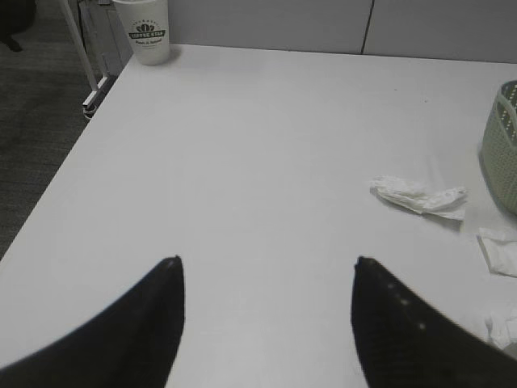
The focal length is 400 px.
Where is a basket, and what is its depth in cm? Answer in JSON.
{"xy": [499, 139], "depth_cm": 44.1}
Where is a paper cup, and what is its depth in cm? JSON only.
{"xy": [144, 18], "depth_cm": 60.5}
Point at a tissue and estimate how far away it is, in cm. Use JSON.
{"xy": [409, 194], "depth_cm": 45.3}
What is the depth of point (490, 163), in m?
0.465
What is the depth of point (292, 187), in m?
0.478
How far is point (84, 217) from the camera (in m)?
0.436
